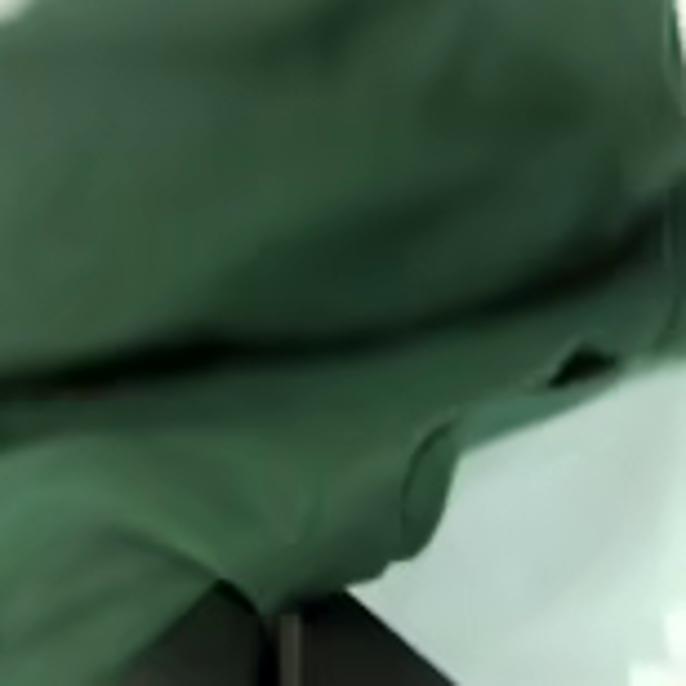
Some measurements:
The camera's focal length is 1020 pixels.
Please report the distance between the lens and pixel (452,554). 12.2 in
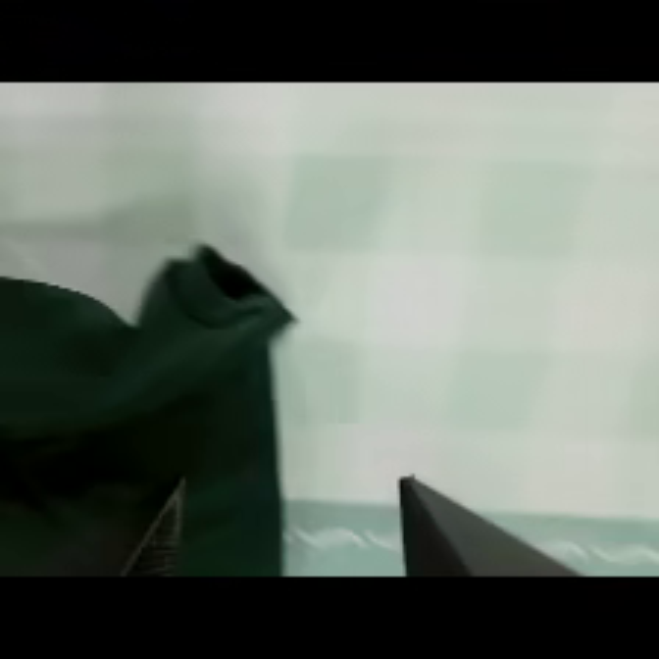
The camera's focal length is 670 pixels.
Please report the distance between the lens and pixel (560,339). 11.6 in
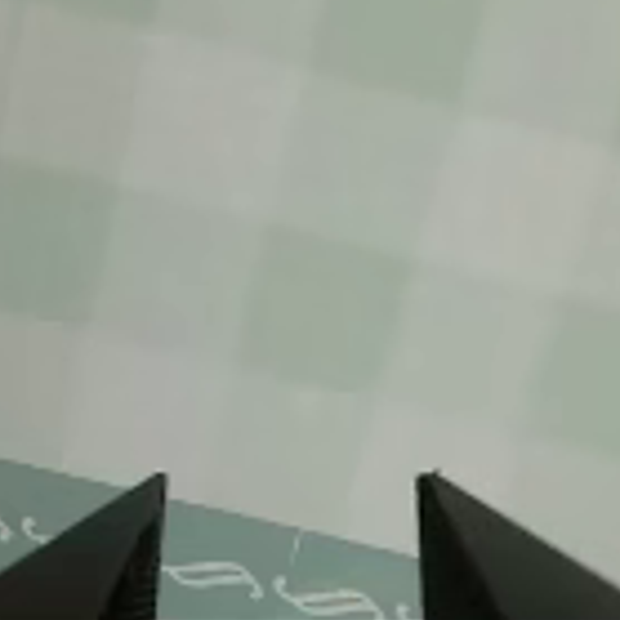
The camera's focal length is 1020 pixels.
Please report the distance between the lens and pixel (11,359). 10.8 in
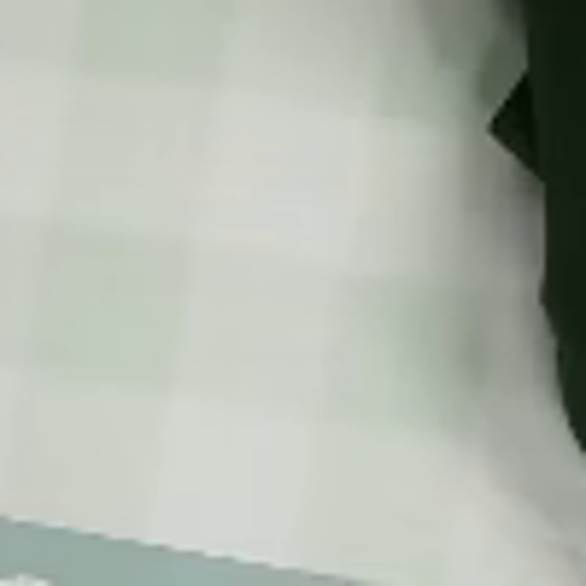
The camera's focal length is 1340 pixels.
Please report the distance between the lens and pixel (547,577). 14.0 in
